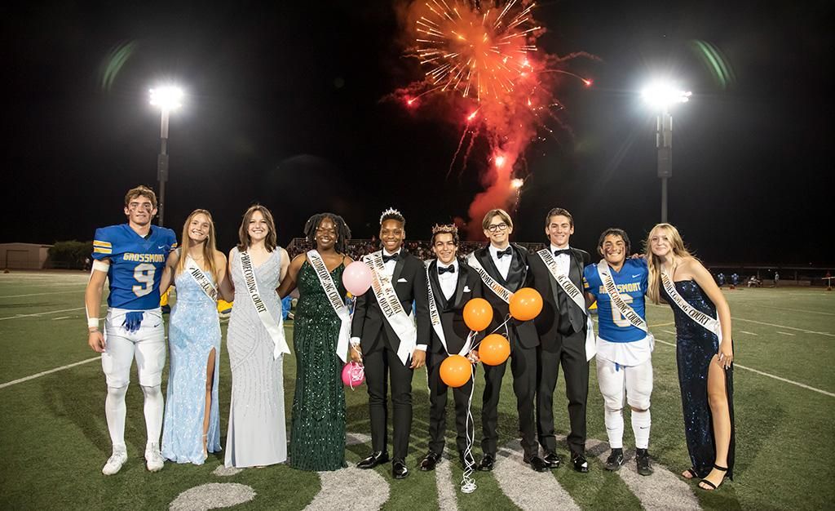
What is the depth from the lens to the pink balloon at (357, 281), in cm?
403.5
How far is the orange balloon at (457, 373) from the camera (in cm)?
392.8
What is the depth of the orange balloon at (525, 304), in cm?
394.3
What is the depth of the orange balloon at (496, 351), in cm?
397.7
